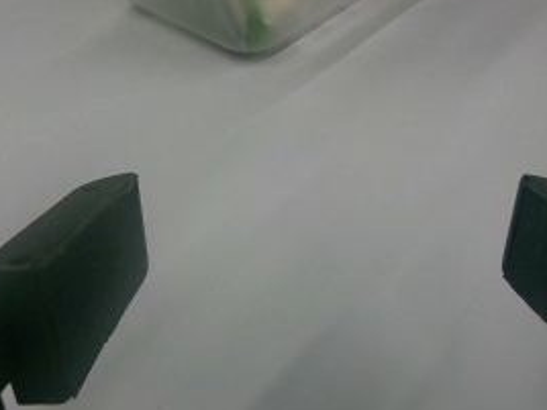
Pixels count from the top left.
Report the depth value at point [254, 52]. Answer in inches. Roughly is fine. about 10 in
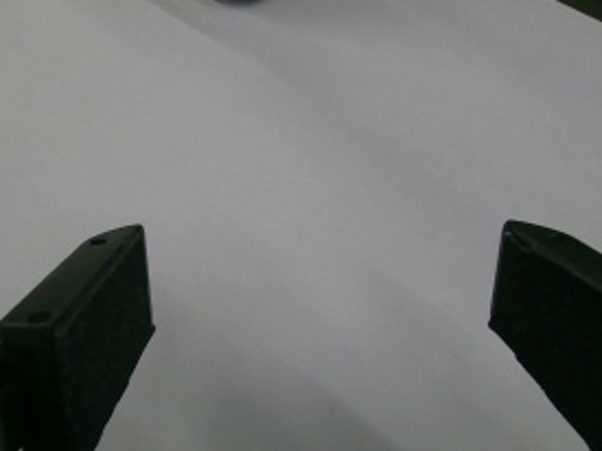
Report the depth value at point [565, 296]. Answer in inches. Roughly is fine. about 3 in
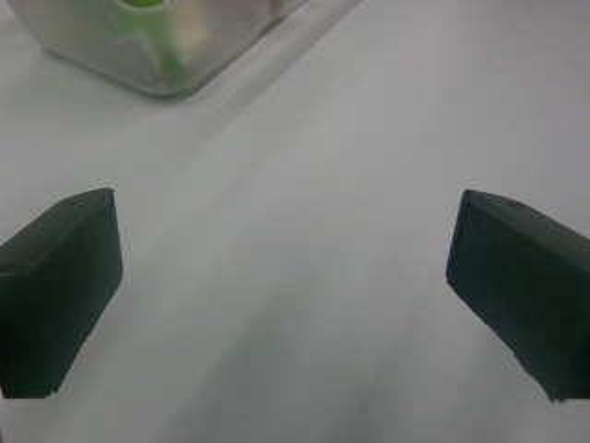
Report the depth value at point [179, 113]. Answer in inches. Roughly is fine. about 8 in
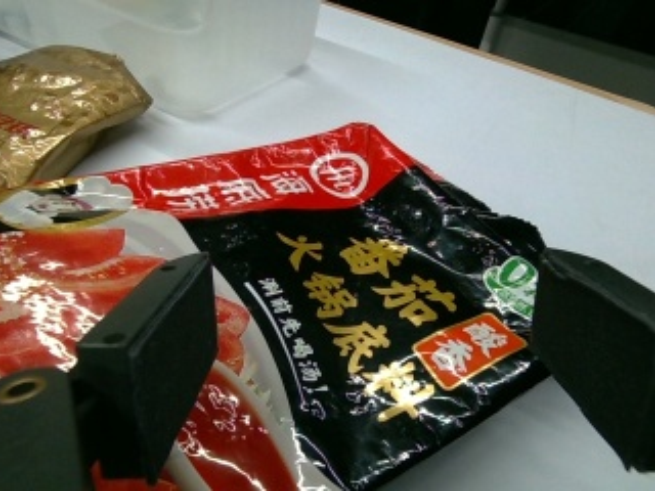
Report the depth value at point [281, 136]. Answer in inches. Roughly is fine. about 10 in
